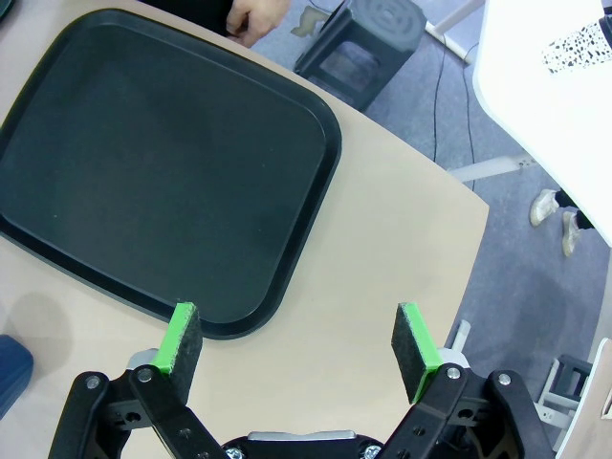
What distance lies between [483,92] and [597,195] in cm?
40.9

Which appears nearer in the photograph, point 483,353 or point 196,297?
point 196,297

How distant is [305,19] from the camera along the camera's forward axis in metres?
1.258

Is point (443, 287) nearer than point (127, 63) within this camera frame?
No

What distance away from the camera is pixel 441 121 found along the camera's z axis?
148.1 centimetres

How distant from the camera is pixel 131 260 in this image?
0.297 meters

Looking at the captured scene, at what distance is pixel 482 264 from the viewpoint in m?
1.500

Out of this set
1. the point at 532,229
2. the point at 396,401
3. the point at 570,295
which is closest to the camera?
the point at 396,401

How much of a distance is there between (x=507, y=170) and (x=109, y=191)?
0.817 m

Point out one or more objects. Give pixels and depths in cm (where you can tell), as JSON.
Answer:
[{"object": "mug", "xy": [10, 368]}, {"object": "stool", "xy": [367, 42], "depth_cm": 96.8}]

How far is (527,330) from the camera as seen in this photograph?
1613 millimetres

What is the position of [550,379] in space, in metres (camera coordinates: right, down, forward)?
(1.533, 0.889, 1.664)

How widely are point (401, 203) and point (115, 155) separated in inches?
12.32

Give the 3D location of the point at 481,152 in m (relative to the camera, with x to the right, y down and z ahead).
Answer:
(0.874, -0.429, 1.547)

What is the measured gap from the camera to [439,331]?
404mm

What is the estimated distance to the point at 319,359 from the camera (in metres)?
0.355

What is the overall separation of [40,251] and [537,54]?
2.749 feet

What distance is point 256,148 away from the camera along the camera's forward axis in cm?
33.6
